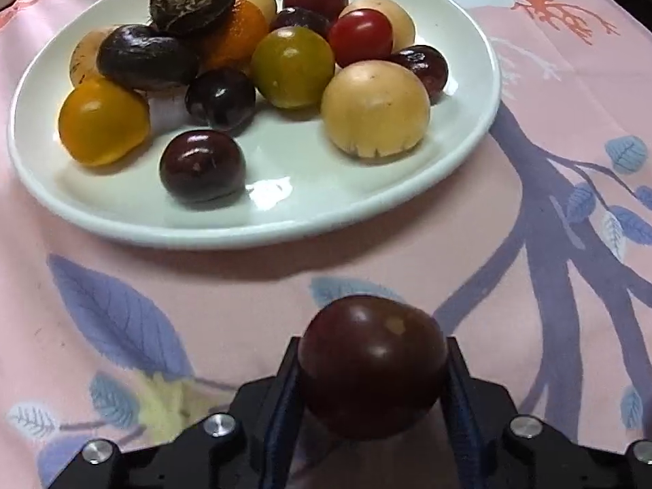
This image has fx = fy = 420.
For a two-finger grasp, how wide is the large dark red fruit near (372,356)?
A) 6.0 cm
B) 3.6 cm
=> B
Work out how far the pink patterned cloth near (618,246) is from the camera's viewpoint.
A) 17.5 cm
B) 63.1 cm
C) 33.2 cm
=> A
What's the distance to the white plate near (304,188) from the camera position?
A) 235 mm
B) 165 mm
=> B
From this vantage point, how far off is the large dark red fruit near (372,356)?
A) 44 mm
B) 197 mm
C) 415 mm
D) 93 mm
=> D
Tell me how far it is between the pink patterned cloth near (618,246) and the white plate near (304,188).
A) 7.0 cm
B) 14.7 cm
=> B
